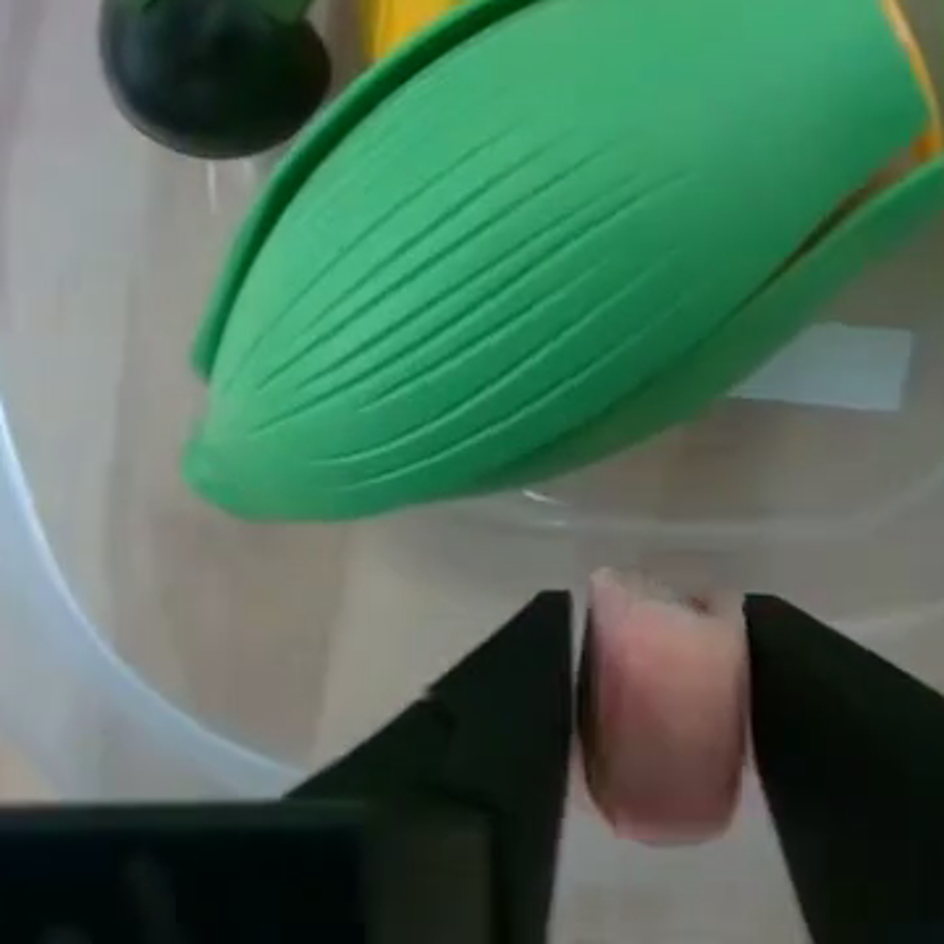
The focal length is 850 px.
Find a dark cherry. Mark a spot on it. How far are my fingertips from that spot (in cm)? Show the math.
Where the fingertips would meet: pixel (659, 627), depth ≈ 11.0 cm
Dark cherry: pixel (216, 64), depth ≈ 10.0 cm
Ahead = object depth - fingertip depth = 10.0 - 11.0 = -1.0 cm
Right of the fingertips ≈ -5.3 cm
Down from the fingertips ≈ -6.8 cm
Distance = √(ahead² + right² + down²) = √((-1.0)² + (-5.3)² + (-6.8)²) = 8.7 cm
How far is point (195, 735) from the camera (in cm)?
15.1
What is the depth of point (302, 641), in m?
0.14
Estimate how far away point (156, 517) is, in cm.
13.8
